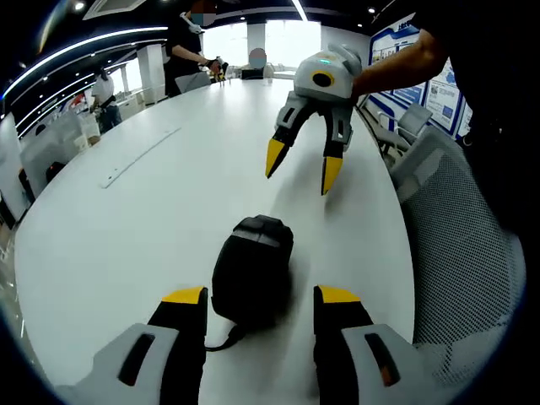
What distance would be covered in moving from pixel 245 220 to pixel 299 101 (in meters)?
0.18

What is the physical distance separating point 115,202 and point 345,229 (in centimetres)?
40.1

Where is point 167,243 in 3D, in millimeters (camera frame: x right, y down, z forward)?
(-128, 49, 200)

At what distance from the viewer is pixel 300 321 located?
14.4 centimetres

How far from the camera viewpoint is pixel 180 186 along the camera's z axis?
281 mm

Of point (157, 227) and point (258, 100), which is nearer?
point (157, 227)

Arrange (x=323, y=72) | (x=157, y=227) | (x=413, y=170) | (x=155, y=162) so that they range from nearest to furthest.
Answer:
(x=323, y=72), (x=157, y=227), (x=413, y=170), (x=155, y=162)

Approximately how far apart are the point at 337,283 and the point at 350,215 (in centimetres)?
11.4

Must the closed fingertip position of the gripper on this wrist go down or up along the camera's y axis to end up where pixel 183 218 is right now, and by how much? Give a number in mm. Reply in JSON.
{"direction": "up", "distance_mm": 41}

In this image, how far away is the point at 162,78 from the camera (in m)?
3.68

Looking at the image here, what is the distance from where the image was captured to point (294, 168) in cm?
32.1

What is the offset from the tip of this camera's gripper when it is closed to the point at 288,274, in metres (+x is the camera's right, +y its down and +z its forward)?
(0.019, 0.016, 0.065)

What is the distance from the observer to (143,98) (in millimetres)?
3748

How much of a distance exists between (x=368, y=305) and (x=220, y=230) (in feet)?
0.66

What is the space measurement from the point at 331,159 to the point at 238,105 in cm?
57.2

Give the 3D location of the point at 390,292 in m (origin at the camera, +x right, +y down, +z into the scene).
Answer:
(0.152, 0.107, 0.161)

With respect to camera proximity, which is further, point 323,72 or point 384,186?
point 384,186

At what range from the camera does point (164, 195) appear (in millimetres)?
264

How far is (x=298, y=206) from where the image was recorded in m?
0.25

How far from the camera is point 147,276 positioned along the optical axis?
16.5 cm

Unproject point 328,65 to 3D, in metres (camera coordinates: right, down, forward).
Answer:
(0.069, -0.157, 0.144)

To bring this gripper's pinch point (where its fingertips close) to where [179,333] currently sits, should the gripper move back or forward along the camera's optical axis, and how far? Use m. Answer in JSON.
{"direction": "back", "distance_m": 0.057}

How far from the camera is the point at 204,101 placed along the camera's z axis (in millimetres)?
726

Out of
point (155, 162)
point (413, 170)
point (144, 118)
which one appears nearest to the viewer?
point (413, 170)

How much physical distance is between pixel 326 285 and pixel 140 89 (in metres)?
6.50

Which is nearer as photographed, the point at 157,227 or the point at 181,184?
the point at 157,227

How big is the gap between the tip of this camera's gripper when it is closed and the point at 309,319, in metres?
0.07
